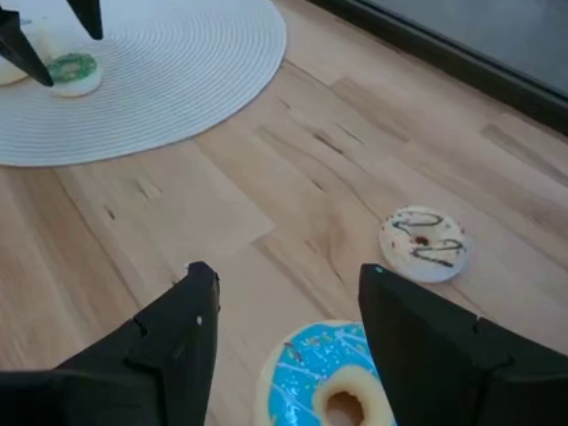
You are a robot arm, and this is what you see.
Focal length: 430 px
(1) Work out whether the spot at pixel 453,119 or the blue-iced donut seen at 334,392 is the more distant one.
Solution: The spot at pixel 453,119.
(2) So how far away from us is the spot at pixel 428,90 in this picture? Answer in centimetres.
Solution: About 37.1 cm.
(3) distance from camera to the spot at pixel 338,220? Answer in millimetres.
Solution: About 280 mm.
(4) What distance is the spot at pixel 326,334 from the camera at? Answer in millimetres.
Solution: About 199 mm.
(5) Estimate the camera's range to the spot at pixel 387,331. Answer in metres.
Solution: About 0.091 m.
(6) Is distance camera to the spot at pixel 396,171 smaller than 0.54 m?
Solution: Yes.
